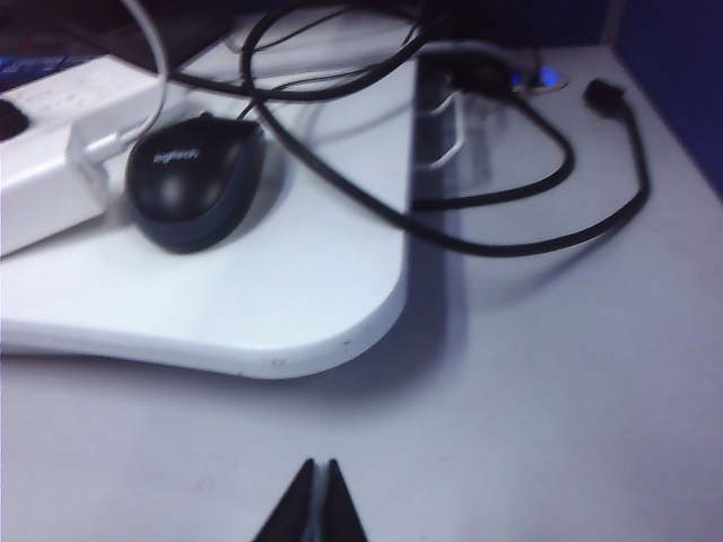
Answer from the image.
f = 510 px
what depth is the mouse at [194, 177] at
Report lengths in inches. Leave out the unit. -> 9.0
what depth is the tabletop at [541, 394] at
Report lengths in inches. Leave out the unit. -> 9.0
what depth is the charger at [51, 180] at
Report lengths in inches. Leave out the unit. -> 8.9
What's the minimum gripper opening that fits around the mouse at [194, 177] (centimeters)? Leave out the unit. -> 6.8
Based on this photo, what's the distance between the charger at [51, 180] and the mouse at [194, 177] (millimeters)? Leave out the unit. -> 63
